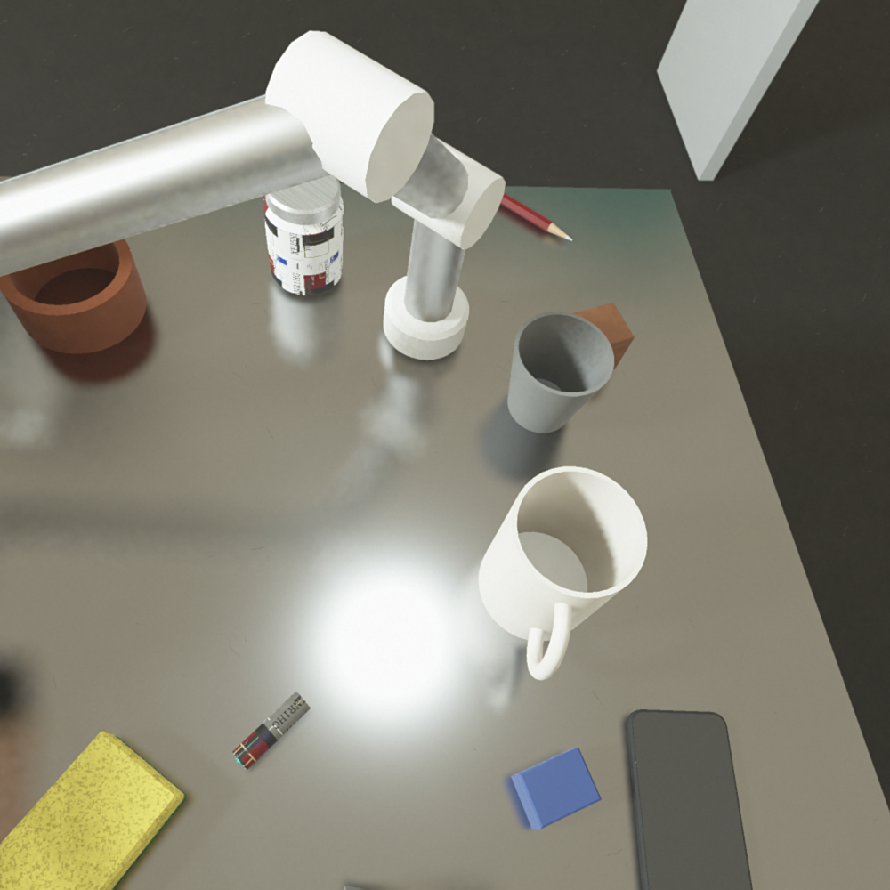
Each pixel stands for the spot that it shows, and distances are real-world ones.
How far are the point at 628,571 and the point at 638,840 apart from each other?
17.2cm

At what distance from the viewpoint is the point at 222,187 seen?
1.076 feet

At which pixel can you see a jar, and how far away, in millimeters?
(305,235), 545 millimeters

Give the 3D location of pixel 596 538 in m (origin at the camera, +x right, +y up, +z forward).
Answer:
(0.103, -0.063, 0.495)

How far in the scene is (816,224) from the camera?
5.584 feet

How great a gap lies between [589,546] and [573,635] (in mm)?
63

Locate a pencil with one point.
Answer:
(531, 216)

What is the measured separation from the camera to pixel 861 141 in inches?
73.77

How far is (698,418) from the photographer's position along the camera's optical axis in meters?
0.61

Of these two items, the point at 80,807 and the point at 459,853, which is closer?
the point at 80,807

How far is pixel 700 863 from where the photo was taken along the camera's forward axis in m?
0.45

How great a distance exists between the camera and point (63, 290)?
0.58 metres

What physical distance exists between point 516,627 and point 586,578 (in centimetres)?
7.0

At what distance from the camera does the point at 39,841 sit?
38.9 cm

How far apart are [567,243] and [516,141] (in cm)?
113.9

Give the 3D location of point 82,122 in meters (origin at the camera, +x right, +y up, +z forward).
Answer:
(-0.767, 0.682, 1.536)

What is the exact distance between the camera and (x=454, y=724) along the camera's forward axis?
47.1 centimetres

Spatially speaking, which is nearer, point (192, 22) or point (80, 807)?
point (80, 807)

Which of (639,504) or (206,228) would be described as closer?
(639,504)
